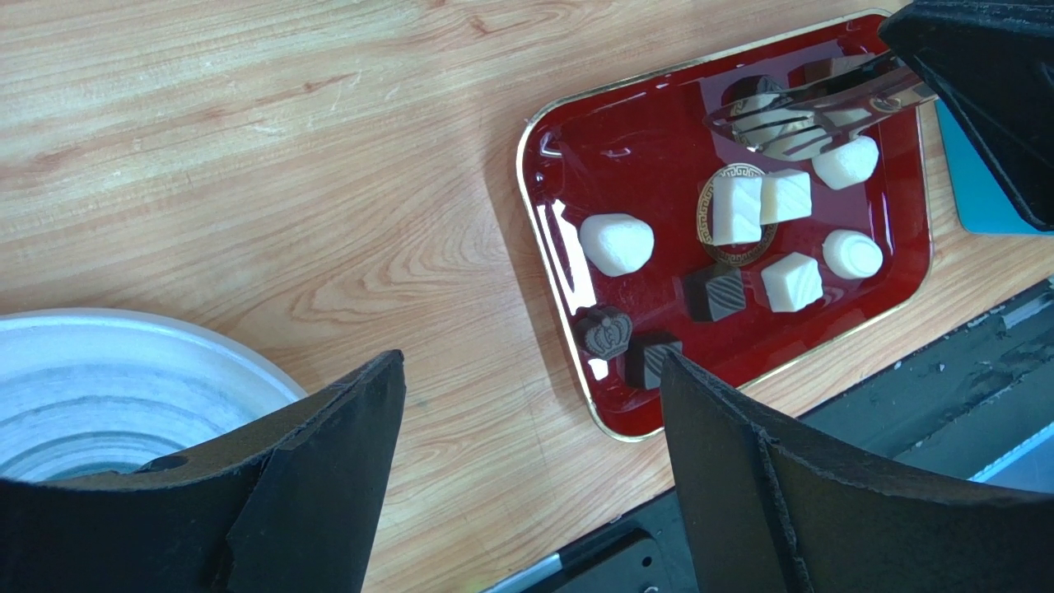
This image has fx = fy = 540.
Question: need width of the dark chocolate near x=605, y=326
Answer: Side to side, the width of the dark chocolate near x=605, y=326 is about 0.025 meters.

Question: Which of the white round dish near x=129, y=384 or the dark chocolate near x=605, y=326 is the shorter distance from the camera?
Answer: In the depth comparison of the white round dish near x=129, y=384 and the dark chocolate near x=605, y=326, the closer one is the white round dish.

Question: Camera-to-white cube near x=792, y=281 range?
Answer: The camera is separated from the white cube near x=792, y=281 by 0.290 meters.

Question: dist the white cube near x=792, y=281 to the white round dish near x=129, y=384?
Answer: Between the white cube near x=792, y=281 and the white round dish near x=129, y=384, the distance is 0.309 meters.

